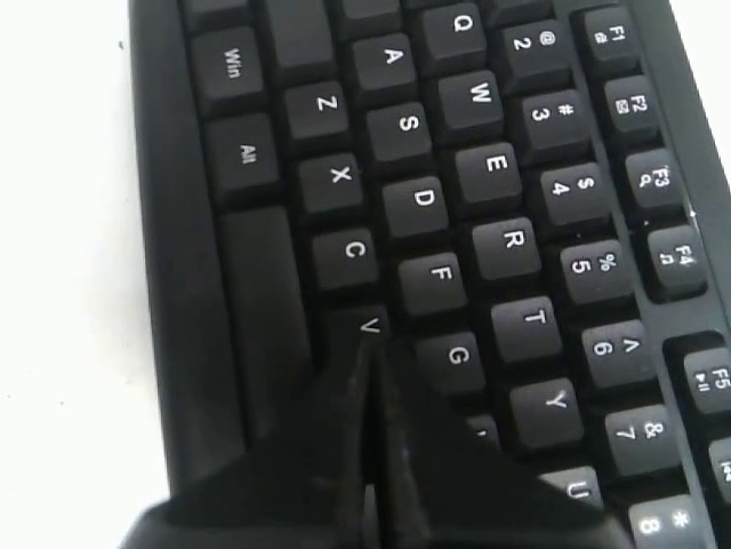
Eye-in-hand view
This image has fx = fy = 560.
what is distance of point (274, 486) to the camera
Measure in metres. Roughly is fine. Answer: roughly 0.06 metres
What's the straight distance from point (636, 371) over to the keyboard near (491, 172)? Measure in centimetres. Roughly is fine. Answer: roughly 6 centimetres
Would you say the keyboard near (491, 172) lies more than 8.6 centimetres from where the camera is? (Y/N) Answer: Y
